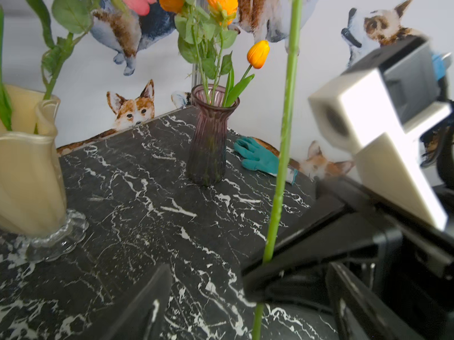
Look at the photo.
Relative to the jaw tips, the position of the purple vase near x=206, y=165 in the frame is higher.
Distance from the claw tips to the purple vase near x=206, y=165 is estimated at 38.3 cm.
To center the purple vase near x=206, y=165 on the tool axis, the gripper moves 10.7 cm to the left and 12.0 cm down.
